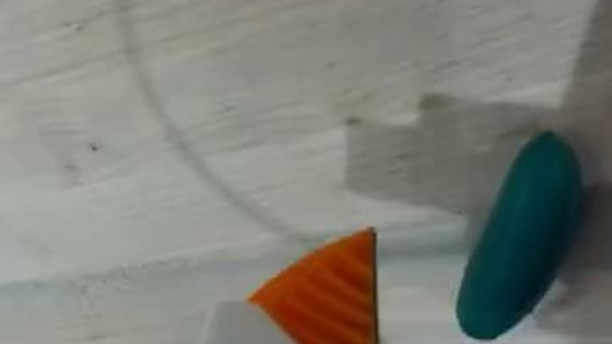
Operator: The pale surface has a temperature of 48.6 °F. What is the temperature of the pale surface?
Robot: 48.6 °F
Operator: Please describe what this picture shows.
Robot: A smooth, elongated teal object lies on a pale, streaked surface with shadows across it, near a ridged orange wedge-shaped piece joined to a whitish part at the bottom edge.
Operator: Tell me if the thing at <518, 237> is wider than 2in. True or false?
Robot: False
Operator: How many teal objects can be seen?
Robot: One teal object
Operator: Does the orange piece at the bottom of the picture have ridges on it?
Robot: Yes, the orange piece has ridges on it.
